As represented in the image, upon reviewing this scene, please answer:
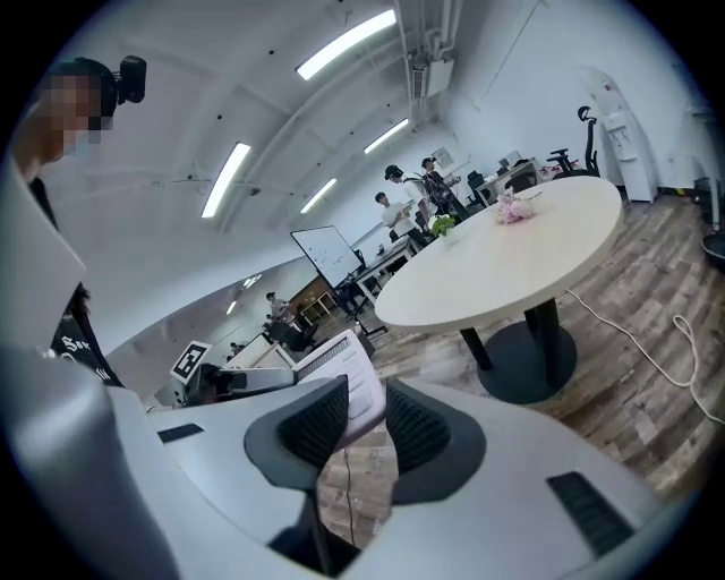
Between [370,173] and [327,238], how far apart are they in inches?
128.52

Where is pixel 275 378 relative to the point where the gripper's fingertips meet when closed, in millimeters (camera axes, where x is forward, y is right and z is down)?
(67, -98, 46)

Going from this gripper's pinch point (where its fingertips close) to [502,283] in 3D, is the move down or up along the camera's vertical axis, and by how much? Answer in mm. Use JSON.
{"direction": "up", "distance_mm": 71}

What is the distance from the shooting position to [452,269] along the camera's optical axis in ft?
1.63

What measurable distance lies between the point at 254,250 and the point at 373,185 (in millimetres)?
3786

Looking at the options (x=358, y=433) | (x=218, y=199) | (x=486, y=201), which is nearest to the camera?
(x=358, y=433)

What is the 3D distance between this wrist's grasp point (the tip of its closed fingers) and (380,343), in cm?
203.8

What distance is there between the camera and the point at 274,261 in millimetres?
4365

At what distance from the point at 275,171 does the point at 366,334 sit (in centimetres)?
379.1

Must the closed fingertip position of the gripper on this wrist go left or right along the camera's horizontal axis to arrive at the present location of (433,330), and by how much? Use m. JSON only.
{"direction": "right", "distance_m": 0.144}

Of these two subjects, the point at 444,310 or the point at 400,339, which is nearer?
the point at 444,310

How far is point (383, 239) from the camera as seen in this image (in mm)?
4947

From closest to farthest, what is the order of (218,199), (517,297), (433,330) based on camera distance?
(517,297)
(433,330)
(218,199)

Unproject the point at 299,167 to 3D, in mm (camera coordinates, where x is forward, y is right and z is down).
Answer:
(3314, -1549, -2955)

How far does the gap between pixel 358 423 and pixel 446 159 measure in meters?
5.89

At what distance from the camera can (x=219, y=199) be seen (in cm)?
179.4

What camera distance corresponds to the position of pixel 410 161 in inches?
160.47

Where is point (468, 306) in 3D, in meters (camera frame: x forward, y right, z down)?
(0.291, 0.190, 0.024)

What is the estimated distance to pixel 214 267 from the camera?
9.584ft

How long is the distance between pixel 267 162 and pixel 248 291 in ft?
13.46

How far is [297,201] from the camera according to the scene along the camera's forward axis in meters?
4.39

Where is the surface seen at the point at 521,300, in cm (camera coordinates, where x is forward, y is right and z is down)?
(20.7, 23.6, 1.1)

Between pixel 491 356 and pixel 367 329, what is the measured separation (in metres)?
1.89

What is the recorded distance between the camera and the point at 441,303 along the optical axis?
14.72 inches

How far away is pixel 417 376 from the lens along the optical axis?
121.5cm

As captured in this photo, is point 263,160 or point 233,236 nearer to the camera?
point 263,160
